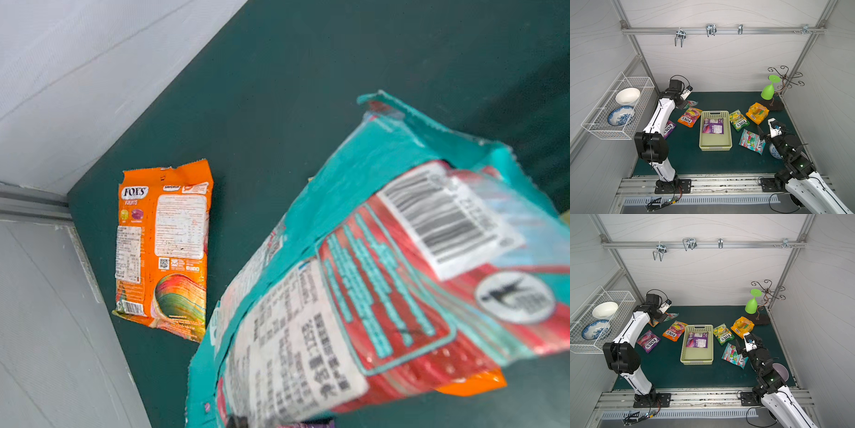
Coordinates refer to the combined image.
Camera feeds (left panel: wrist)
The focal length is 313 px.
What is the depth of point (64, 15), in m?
0.240
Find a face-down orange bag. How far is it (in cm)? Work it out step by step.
Location: (165, 250)
Opposite edges: (158, 327), (166, 168)
Span in the image = sqrt((166 - 158)^2 + (327 - 168)^2) = 159 px
Real span ≈ 16.5 cm
Distance = focal length * real span / span in the image = 313 * 16.5 / 159 = 32.5 cm
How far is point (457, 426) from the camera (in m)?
0.239
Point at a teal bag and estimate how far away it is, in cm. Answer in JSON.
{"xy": [413, 278], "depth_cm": 6.3}
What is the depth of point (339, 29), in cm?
27.6
